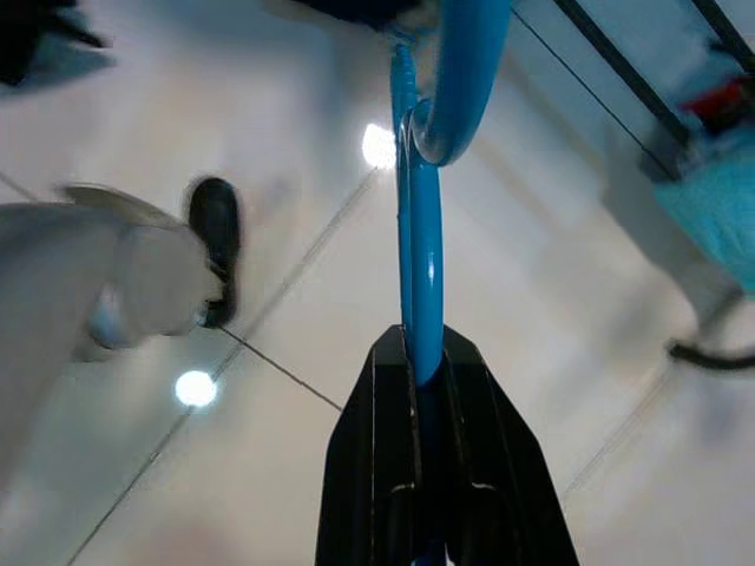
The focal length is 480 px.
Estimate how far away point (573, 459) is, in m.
0.766
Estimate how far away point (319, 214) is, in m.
0.642
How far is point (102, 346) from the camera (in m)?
0.289
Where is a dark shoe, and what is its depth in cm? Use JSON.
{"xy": [214, 206], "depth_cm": 59.8}
